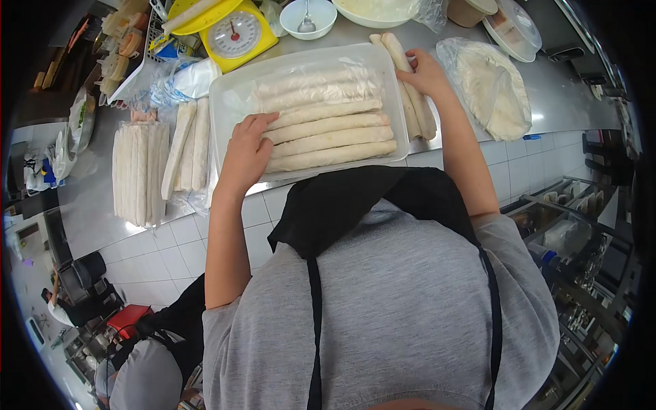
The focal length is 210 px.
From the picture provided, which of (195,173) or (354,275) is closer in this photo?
(354,275)

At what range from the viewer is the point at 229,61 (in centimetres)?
31.2

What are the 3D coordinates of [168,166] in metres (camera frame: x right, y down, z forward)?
(-0.330, -0.087, 0.338)

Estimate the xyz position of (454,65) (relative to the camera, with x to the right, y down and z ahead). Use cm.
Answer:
(26.7, -30.0, 30.6)

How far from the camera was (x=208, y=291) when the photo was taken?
10.20 inches

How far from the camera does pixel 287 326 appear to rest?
0.449 ft

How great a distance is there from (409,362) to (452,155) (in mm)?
274

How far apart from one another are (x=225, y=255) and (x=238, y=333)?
0.125 m

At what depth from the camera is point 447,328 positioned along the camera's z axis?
11.4 centimetres

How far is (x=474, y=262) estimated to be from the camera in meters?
0.136

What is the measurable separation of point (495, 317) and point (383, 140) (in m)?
0.277

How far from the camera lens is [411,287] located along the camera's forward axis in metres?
0.137

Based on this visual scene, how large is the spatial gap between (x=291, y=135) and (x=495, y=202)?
331 millimetres

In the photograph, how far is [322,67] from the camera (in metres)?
0.287

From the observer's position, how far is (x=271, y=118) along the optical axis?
288 millimetres

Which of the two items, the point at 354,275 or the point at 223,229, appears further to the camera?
the point at 223,229

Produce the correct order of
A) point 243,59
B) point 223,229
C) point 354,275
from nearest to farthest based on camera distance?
point 354,275, point 223,229, point 243,59

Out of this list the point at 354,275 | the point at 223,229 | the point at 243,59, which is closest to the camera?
the point at 354,275

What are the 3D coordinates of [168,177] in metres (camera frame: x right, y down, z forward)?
(-0.329, -0.062, 0.342)

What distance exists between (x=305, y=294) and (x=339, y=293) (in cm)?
2.6

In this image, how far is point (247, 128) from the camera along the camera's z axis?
260mm

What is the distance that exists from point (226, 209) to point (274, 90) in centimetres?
21.4
